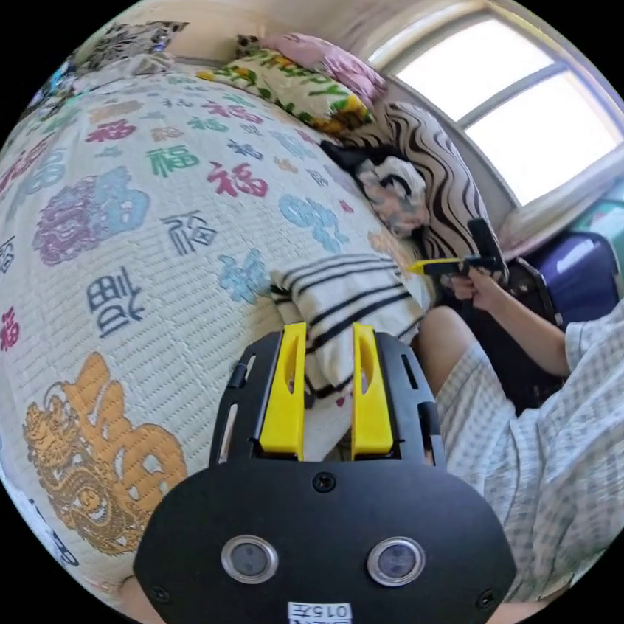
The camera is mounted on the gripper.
(1) how far away is pixel column 456, row 229 from the camera in this shot
Report lengths in cm. Digits only.
Solution: 58.4
(2) Where along the depth axis is pixel column 256, row 144, counting from the camera, in cm? Digits only.
Solution: 43.5
(3) Range to pixel column 285, row 417, in cm? Digits only.
Solution: 6.9
(4) How far off is pixel column 325, row 352 from whoever took this picture, in cm? Digits only.
Solution: 23.0
(5) Range to pixel column 294, row 238, in cm? Digits only.
Solution: 35.6
(6) Pixel column 195, row 379 is how far from the camera, in cm? Digits only.
Solution: 19.1
(7) Depth estimate for pixel column 159, row 385, please. Report lengths in cm. Digits only.
Solution: 16.8
(8) So how far is pixel column 195, row 379 from pixel column 456, row 229, in cm? Digits only.
Solution: 82.0
